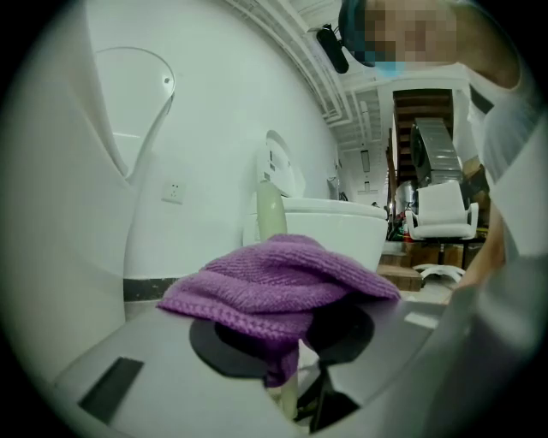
What's the camera depth reading for pixel <190, 264>?
A: 50 centimeters
B: 89 centimeters
-> A
What's the camera depth reading for pixel <342, 233>?
A: 39 centimeters
B: 19 centimeters
C: 78 centimeters
D: 159 centimeters
-> A
What's the camera depth reading for pixel <247, 127>?
A: 124 centimeters
B: 43 centimeters
C: 73 centimeters
-> C
What's the camera depth reading for pixel <292, 208>?
A: 102 centimeters
B: 47 centimeters
C: 21 centimeters
-> B
What's the camera depth reading for pixel <160, 262>?
A: 41 centimeters
B: 88 centimeters
-> A
